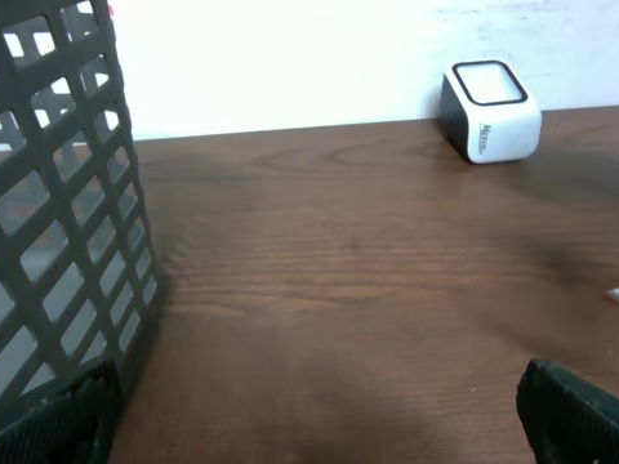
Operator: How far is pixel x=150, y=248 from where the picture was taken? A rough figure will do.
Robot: I'd estimate 278 mm.
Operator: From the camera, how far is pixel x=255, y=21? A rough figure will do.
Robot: About 513 mm from the camera.
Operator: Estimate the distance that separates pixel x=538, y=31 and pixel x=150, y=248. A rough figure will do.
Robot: It comes to 557 mm.
